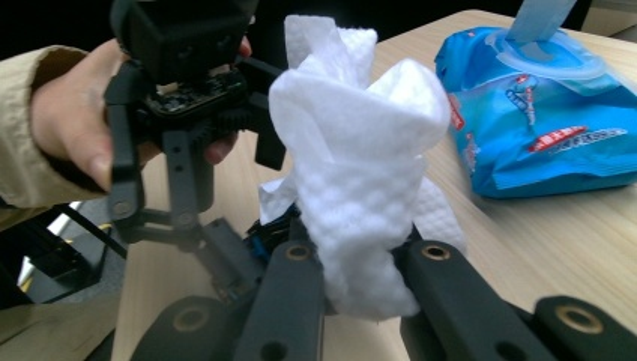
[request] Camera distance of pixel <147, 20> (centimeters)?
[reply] 12.2
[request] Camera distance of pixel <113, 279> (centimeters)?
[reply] 122.4
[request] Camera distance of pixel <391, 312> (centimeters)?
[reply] 7.0
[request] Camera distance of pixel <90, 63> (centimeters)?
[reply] 17.5
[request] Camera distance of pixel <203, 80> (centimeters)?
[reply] 15.5
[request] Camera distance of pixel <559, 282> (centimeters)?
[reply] 20.0
